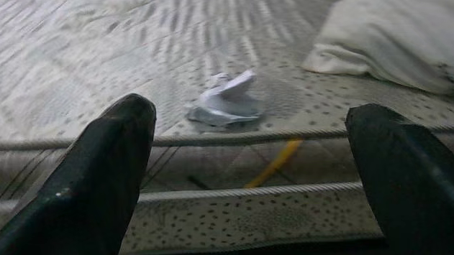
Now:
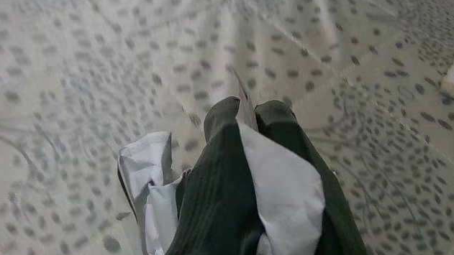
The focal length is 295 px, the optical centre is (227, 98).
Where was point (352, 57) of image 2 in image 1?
[264, 63]
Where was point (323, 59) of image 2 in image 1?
[251, 66]
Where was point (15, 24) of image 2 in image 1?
[118, 74]
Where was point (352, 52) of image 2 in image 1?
[264, 62]
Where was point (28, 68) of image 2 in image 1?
[130, 86]
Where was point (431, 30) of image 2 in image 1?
[301, 49]
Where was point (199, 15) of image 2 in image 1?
[194, 59]
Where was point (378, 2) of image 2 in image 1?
[277, 42]
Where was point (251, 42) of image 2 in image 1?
[219, 65]
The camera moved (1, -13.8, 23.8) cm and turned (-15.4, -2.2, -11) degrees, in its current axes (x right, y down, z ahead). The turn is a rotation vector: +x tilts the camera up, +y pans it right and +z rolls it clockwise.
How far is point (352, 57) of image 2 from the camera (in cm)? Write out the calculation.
Match in image 1: (264, 63)
Lens distortion: small
Without the rotation = (264, 63) rotated by (15.4, 2.2, 11) degrees = (293, -12)
Parallax in y = -12 − 57 = -69 px
Pixels from centre = -12 − 98 = -110 px
Depth = (focal length × move down − pixels from centre × move ahead) ÷ parallax = (295 × (-13.8) − (-110) × 23.8) ÷ (-69) = (-4071 − (-2618)) ÷ (-69) = -1453 ÷ (-69) = 21.1 cm
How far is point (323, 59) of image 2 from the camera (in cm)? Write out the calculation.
Match in image 1: (251, 66)
Lens distortion: small
Without the rotation = (251, 66) rotated by (15.4, 2.2, 11) degrees = (278, -12)
Parallax in y = -12 − 59 = -71 px
Pixels from centre = -12 − 98 = -110 px
Depth = (focal length × move down − pixels from centre × move ahead) ÷ parallax = (295 × (-13.8) − (-110) × 23.8) ÷ (-71) = (-4071 − (-2618)) ÷ (-71) = -1453 ÷ (-71) = 20.5 cm
